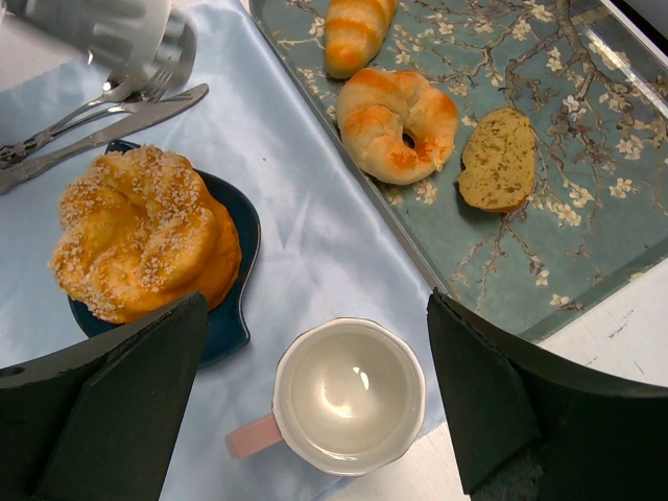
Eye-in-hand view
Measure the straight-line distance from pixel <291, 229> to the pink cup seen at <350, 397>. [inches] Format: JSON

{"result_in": 5.9}

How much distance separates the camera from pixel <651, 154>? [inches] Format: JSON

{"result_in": 14.7}

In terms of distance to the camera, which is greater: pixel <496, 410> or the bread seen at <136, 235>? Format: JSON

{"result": "bread seen at <136, 235>"}

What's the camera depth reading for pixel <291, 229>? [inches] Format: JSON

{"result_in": 14.3}

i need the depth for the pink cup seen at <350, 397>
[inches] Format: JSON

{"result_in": 12.4}

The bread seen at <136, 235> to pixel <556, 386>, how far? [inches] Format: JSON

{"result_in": 11.1}

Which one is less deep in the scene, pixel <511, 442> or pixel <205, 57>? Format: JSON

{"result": "pixel <511, 442>"}

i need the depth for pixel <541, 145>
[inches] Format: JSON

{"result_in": 14.9}

